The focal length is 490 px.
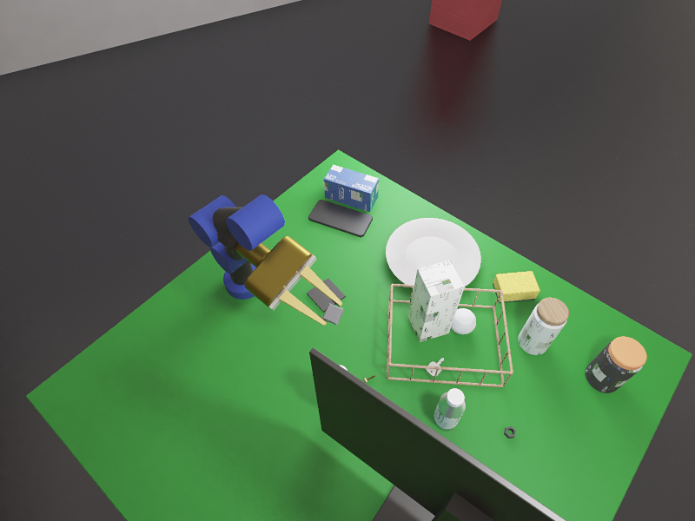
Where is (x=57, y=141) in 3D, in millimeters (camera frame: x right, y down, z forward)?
(-1407, -576, 2390)

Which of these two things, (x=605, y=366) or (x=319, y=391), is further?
(x=605, y=366)

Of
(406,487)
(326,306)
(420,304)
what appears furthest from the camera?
(326,306)

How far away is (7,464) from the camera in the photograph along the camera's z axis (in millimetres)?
1513

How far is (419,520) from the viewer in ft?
2.816

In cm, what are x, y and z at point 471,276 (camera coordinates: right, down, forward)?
(28.9, 3.8, 115.0)

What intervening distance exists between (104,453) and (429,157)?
5.974ft

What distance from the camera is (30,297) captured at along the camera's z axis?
6.129ft

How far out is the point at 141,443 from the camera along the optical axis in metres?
0.949

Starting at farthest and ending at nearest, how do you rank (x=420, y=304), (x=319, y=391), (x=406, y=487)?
(x=420, y=304)
(x=406, y=487)
(x=319, y=391)

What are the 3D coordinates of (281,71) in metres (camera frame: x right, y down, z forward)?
(-0.363, -1.045, 2.722)

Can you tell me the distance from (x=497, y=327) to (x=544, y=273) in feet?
0.664

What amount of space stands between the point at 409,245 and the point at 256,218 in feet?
1.647

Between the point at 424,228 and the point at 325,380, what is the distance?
2.208ft

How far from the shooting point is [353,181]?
1.262m

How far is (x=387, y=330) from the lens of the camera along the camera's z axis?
1084 mm

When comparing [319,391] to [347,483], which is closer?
[319,391]

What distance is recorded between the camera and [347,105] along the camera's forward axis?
254.1cm

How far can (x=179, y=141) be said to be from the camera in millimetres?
2388

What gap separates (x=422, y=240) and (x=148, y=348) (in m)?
0.684

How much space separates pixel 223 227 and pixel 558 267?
58.67 inches

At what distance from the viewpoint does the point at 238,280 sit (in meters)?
1.102
